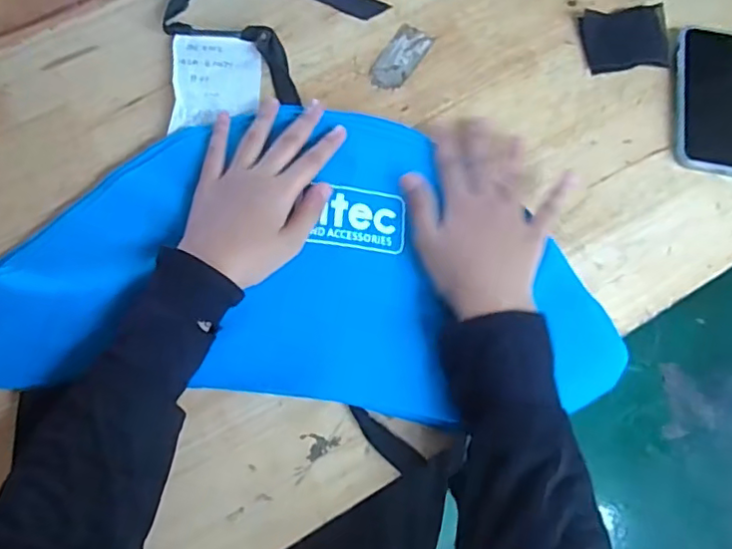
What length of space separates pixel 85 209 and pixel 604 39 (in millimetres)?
489

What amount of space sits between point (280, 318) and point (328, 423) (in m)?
0.086

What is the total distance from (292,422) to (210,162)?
0.209 metres

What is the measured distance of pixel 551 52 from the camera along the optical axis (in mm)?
572

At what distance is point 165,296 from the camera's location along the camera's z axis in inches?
15.49

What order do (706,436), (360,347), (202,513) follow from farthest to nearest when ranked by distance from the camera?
(706,436) → (360,347) → (202,513)

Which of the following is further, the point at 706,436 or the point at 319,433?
the point at 706,436

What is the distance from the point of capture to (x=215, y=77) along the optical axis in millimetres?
505

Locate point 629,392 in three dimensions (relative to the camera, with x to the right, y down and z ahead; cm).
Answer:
(55.8, 25.4, 135.1)

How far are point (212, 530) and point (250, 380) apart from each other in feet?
0.350

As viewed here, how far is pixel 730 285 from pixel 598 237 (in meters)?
1.054

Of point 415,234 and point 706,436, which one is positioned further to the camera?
point 706,436

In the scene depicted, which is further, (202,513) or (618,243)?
(618,243)

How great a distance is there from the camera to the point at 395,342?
1.485 ft

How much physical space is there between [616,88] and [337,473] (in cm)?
42.3

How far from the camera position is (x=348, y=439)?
436mm

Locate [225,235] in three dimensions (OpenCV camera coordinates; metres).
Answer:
(-0.100, -0.027, 0.412)

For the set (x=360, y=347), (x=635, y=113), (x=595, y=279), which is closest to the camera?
(x=360, y=347)

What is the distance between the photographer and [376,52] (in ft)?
1.793

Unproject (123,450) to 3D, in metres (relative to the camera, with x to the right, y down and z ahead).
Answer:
(-0.153, 0.111, 0.356)

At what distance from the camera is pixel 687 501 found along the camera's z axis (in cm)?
134.2

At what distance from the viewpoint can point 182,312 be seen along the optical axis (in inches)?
15.24

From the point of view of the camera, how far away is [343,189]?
1.538ft
